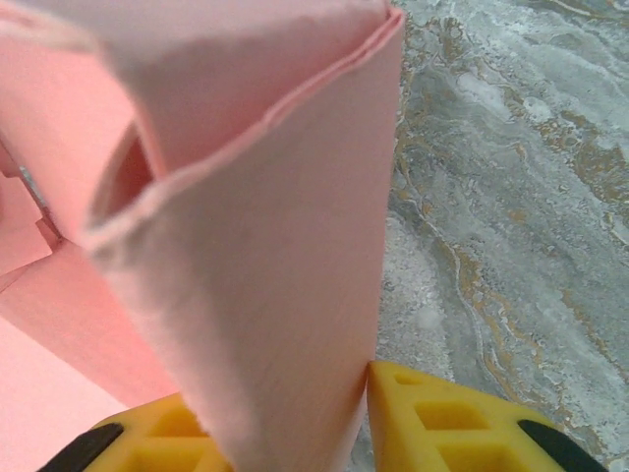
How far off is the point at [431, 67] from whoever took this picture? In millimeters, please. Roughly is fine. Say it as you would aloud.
Two hundred thirty-six millimetres
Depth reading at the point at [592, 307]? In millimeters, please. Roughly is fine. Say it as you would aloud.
One hundred ninety-four millimetres
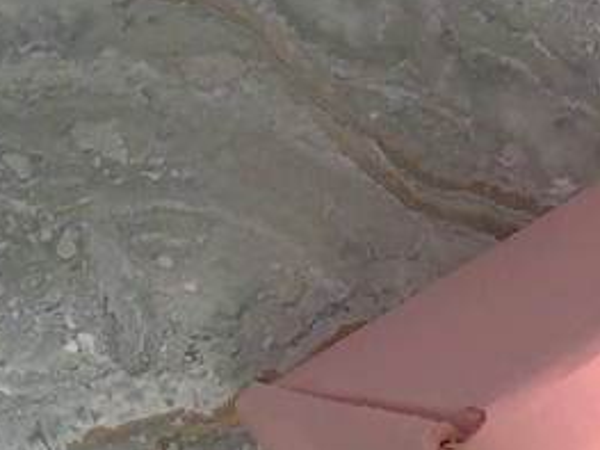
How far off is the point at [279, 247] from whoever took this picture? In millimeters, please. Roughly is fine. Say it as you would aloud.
One hundred eighty-eight millimetres
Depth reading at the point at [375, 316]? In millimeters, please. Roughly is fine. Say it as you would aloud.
One hundred ninety-two millimetres
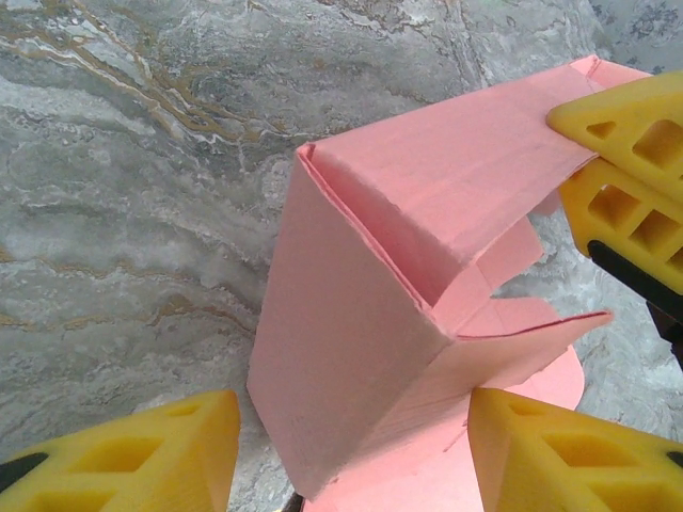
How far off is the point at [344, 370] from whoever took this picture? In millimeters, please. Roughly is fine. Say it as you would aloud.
Eighty-six millimetres
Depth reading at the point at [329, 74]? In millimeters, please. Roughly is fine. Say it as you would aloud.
Two hundred fourteen millimetres
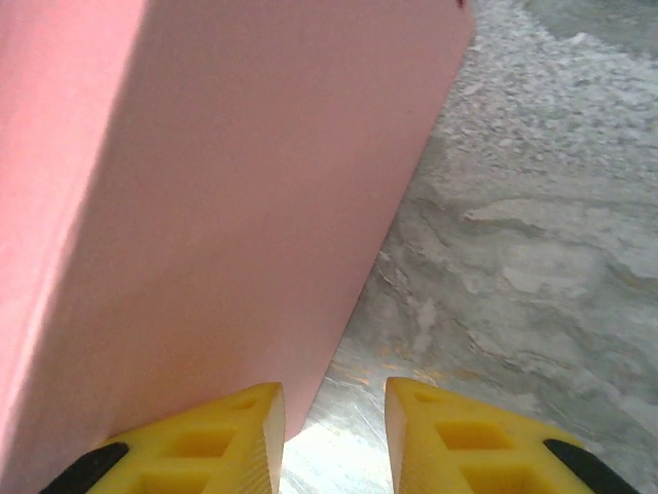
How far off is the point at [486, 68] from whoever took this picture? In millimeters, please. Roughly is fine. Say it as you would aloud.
One hundred twenty-three millimetres
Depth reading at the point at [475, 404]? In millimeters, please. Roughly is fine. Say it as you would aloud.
Seventy-six millimetres
